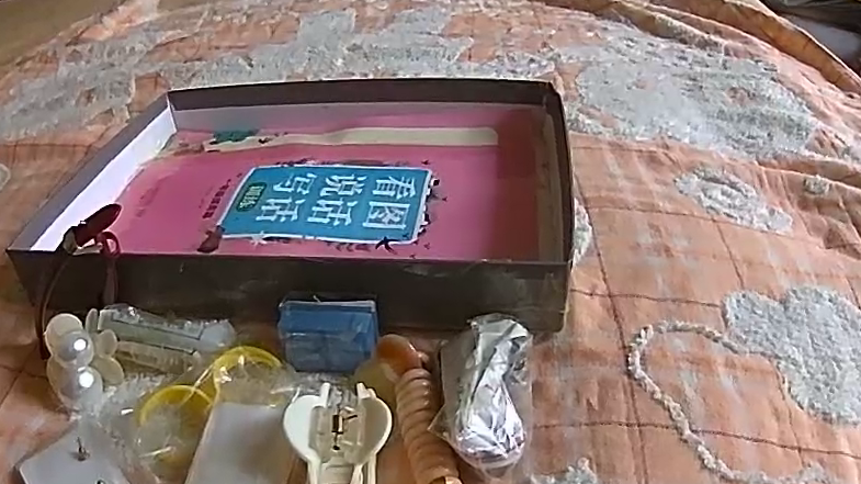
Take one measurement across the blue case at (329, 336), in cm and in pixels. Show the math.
Actual size ~ 4.4 cm
Endpoints: (279, 334), (376, 339)
Apparent size = sqrt((376 - 279)**2 + (339 - 334)**2) = 97 px
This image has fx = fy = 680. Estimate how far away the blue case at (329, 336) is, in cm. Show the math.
Distance from the camera = focal length * actual size / apparent size = 680 * 4.4 / 97 = 30.8 cm
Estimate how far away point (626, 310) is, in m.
0.31
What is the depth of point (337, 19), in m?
0.73
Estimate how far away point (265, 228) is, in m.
0.39
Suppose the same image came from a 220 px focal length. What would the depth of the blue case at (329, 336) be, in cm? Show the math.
Distance from the camera = focal length * actual size / apparent size = 220 * 4.4 / 97 = 10.0 cm
